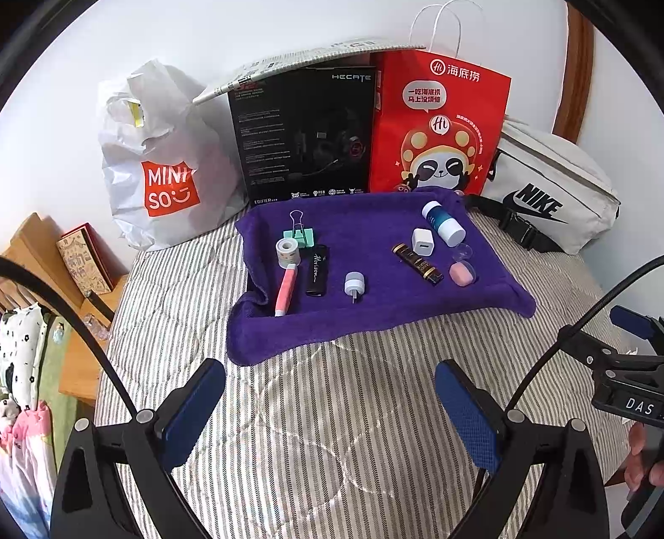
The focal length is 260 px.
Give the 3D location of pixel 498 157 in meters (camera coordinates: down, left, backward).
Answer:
(-0.218, -0.313, -0.382)

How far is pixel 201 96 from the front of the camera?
220mm

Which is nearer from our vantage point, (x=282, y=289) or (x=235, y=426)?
(x=235, y=426)

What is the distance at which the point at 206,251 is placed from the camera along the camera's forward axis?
37.6cm

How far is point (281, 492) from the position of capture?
16.6 centimetres

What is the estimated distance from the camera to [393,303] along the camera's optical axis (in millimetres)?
263

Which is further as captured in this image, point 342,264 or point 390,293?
point 342,264

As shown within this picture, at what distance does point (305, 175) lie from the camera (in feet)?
1.321

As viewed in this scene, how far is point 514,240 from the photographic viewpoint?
15.46 inches

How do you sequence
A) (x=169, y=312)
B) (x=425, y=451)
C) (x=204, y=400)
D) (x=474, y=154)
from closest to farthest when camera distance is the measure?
(x=204, y=400), (x=425, y=451), (x=169, y=312), (x=474, y=154)

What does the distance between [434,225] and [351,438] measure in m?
0.315

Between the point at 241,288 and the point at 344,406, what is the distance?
0.199m

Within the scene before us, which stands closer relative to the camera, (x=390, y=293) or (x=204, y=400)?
(x=204, y=400)

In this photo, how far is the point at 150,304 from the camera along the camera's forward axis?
0.308 m

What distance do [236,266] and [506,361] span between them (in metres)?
0.380

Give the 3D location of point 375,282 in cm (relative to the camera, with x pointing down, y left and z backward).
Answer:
(1.7, -5.5, -32.1)

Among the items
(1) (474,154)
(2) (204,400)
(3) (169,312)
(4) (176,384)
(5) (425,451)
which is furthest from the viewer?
(1) (474,154)

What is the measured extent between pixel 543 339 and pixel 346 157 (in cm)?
40.4

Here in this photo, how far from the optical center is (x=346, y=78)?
0.290 m

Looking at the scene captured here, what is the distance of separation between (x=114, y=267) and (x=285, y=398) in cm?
68.9

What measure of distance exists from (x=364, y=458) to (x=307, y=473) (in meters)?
0.055

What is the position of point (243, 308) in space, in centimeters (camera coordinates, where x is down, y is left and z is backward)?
(4.1, 9.3, -26.0)

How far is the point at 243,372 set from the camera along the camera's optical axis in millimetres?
250
